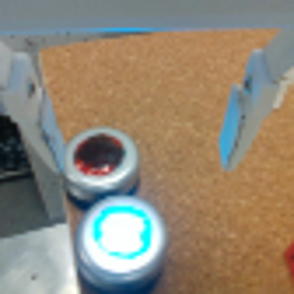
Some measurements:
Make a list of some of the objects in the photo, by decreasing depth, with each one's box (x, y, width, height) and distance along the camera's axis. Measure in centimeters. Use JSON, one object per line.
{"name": "black keyboard", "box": [0, 116, 32, 62], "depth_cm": 172.5}
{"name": "red object", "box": [74, 133, 48, 42], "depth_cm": 30.4}
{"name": "glowing blue button", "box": [94, 206, 56, 53], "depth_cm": 26.1}

